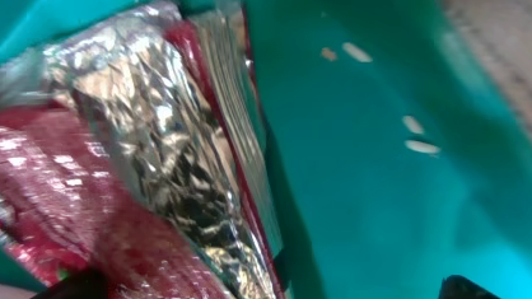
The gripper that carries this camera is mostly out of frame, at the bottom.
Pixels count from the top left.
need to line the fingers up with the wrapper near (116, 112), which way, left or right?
left
